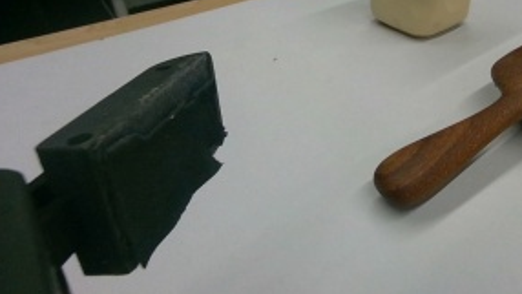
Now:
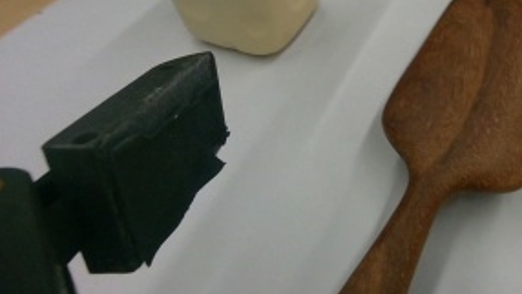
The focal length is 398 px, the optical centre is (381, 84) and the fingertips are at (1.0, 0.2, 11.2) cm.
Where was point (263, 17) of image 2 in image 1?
[427, 1]
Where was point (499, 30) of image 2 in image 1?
out of view
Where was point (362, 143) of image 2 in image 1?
[470, 95]
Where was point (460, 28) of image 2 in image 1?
out of view
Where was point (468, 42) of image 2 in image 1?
out of view
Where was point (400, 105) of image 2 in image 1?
[509, 59]
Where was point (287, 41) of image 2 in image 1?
[435, 32]
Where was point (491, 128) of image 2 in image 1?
out of view
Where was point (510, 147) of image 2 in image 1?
out of view
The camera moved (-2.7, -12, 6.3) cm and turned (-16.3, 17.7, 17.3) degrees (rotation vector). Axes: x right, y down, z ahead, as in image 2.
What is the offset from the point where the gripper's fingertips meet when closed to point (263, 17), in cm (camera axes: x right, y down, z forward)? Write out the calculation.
Same point in image 1: (427, 1)
Lens distortion: small
With the camera's turn undone = (427, 1) rotated by (16.3, -17.7, -17.3) degrees = (252, -123)
Parallax in y = -123 - 17 = -140 px
Pixels from centre = -123 - 84 = -207 px
Depth = (focal length × move down - pixels from centre × move ahead) / parallax = (398 × (-12) - (-207) × 6.3) / (-140) = (-4776 - (-1304.1)) / (-140) = -3471.9 / (-140) = 24.8 cm
Right of the camera = (x - centre x) × depth / focal length = (263 - 381) × 24.8 / 398 = -7.4 cm
Down from the camera = (y - centre y) × depth / focal length = (17 - 84) × 24.8 / 398 = -4.2 cm
From the fingertips = (right, down, depth) - fingertips = (-7.4, -4.2, 24.8) - (1.0, 0.2, 11.2) = (-8.4, -4.4, 13.6) cm
Between the fingers? no
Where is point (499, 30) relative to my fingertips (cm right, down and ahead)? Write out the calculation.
Same point in image 1: out of view, so can't triangulate
Estimated depth ≈ 22.4 cm
Right of the camera = (x - centre x) × depth / focal length = (499 - 381) × 22.4 / 398 = 6.6 cm
Down from the camera = (y - centre y) × depth / focal length = (30 - 84) × 22.4 / 398 = -3.0 cm
From the fingertips = (right, down, depth) - fingertips = (6.6, -3.0, 22.4) - (1.0, 0.2, 11.2) = (5.6, -3.2, 11.2) cm
Between the fingers? no
